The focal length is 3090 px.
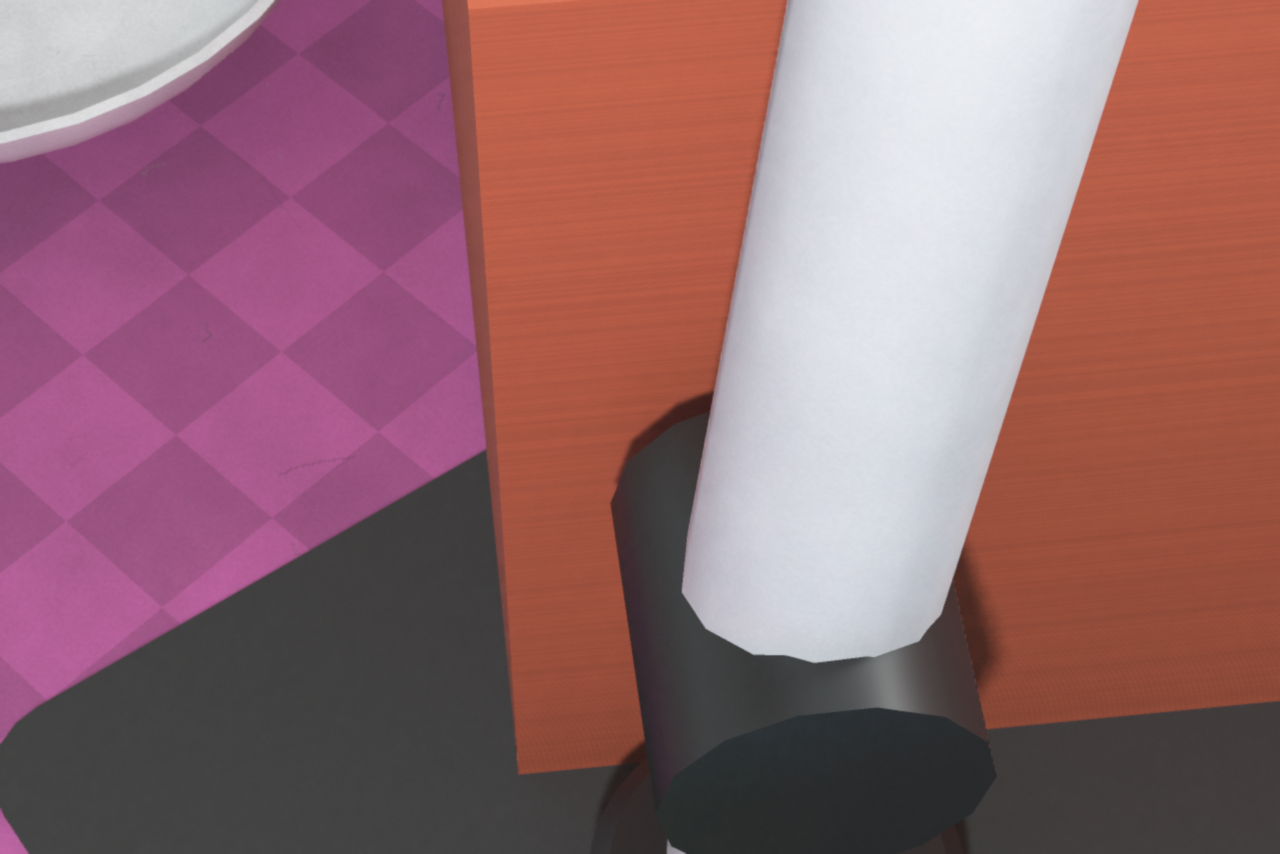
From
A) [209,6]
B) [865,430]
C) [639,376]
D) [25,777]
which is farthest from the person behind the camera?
[209,6]

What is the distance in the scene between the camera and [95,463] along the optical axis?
64.8 cm

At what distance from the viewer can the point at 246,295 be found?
0.673 metres

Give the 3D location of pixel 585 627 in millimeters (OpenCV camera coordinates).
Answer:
(-10, 36, 561)

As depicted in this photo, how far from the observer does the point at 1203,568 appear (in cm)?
56.8

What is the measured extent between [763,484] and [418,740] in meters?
0.199

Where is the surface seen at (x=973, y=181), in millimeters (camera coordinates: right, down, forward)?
(39, -29, 365)

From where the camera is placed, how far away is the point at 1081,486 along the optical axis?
54.1 cm

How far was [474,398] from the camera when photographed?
658mm

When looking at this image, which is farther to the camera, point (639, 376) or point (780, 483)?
point (639, 376)

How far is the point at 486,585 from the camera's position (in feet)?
2.064

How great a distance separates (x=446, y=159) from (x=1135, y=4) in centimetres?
35.1

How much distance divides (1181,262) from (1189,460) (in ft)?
0.192

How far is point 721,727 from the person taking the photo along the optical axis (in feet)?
1.488

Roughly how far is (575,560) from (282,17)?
0.739ft

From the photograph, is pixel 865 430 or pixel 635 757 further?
pixel 635 757

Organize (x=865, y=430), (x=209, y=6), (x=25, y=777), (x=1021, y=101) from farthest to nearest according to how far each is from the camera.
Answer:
(x=209, y=6) > (x=25, y=777) > (x=865, y=430) > (x=1021, y=101)

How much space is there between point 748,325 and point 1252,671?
0.229 m

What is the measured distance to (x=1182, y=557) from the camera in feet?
1.852

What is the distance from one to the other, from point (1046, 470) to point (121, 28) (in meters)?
0.278

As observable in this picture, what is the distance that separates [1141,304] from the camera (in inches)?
19.60

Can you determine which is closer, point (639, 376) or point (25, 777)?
point (639, 376)

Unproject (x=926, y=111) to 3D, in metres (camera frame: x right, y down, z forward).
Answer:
(0.033, -0.036, 0.356)
